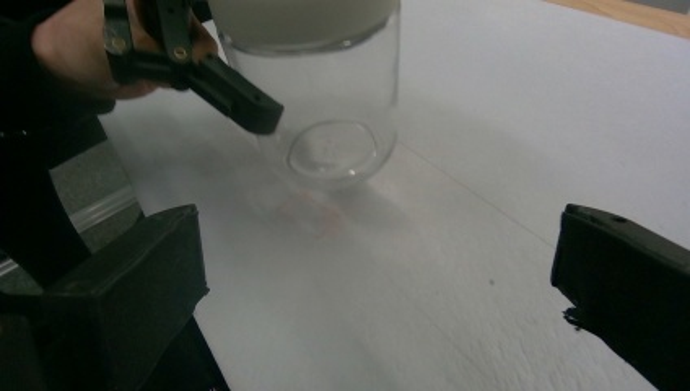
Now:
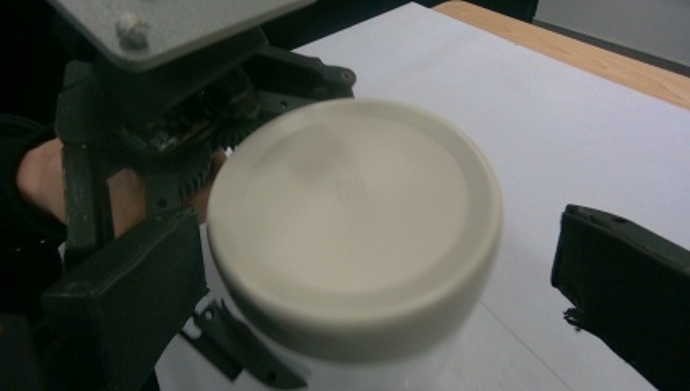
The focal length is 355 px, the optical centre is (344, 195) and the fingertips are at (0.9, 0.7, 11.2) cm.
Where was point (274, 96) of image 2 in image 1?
out of view
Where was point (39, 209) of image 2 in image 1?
[52, 74]
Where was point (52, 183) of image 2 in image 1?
[67, 37]
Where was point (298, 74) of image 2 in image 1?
out of view
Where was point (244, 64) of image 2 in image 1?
out of view
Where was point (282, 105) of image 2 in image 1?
out of view
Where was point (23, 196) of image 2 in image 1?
[38, 60]
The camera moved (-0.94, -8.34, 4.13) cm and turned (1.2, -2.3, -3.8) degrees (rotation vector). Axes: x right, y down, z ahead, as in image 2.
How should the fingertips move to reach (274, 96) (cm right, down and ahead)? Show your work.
Match in image 1: out of view, so can't triangulate
Estimated depth ≈ 14.1 cm
Right of the camera = (x - centre x) * depth / focal length = (274 - 344) * 14.1 / 355 = -2.8 cm
Down from the camera = (y - centre y) * depth / focal length = (96 - 195) * 14.1 / 355 = -3.9 cm
From the fingertips = (right, down, depth) - fingertips = (-2.8, -3.9, 14.1) - (0.9, 0.7, 11.2) = (-3.7, -4.6, 2.9) cm
Between the fingers? no
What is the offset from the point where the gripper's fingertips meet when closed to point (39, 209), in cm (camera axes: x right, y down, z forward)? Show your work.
Match in image 1: (52, 74)
Lens distortion: small
With the camera's turn undone = (52, 74) rotated by (-1.2, 2.3, 3.8) degrees = (85, 68)
Disparity in y = 68 - 209 = -141 px
Pixels from centre = 68 - 195 = -127 px
Depth = (focal length * move down - pixels from centre * move ahead) / disparity = (355 * (-8.34) - (-127) * 4.13) / (-141) = (-2960.7 - (-524.51)) / (-141) = -2436.19 / (-141) = 17.3 cm
Right of the camera = (x - centre x) * depth / focal length = (39 - 344) * 17.3 / 355 = -14.9 cm
Down from the camera = (y - centre y) * depth / focal length = (209 - 195) * 17.3 / 355 = 0.7 cm
From the fingertips = (right, down, depth) - fingertips = (-14.9, 0.7, 17.3) - (0.9, 0.7, 11.2) = (-15.8, 0.0, 6.1) cm
Between the fingers? no
